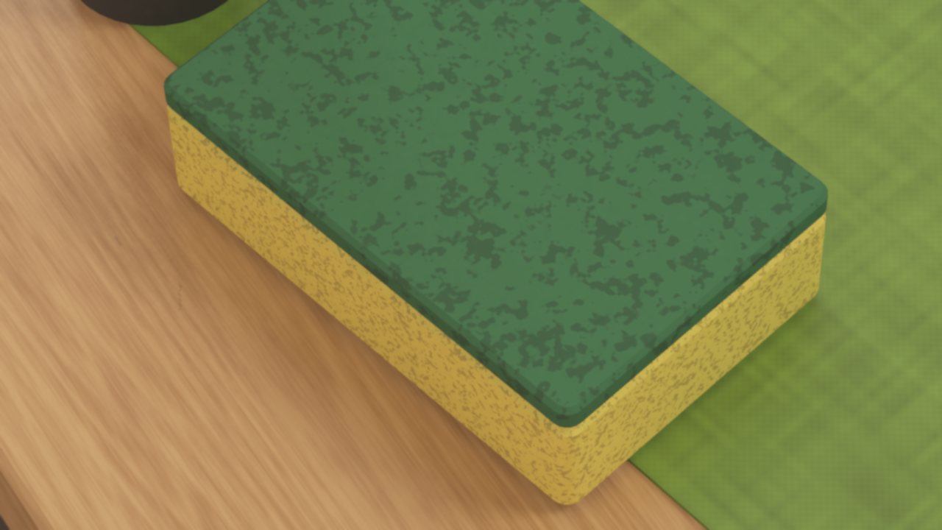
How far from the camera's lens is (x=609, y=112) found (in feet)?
2.132

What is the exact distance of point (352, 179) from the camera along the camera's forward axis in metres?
0.642

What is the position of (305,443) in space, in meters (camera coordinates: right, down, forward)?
(-0.030, 0.033, 0.649)

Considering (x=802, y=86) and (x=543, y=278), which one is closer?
(x=543, y=278)

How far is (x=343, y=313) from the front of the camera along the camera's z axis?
65.7 centimetres

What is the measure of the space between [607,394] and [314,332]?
2.79 inches

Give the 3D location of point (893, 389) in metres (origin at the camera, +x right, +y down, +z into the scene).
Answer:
(0.078, 0.023, 0.652)

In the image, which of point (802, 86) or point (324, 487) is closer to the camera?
point (324, 487)

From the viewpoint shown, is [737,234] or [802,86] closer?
[737,234]

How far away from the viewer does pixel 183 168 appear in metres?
0.672

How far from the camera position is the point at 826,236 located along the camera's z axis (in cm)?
67.2

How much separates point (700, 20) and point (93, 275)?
132 millimetres

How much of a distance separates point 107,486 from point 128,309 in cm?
3.9

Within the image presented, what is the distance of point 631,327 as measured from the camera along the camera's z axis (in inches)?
24.48

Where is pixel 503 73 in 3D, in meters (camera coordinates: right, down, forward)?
(0.006, -0.036, 0.656)

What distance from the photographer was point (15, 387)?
65.7cm

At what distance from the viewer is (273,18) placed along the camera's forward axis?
66.5 centimetres

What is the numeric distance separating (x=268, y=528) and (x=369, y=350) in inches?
1.68

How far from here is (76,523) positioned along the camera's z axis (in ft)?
2.099

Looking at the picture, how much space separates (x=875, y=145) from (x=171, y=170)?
137 millimetres

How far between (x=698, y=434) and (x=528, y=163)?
0.059m
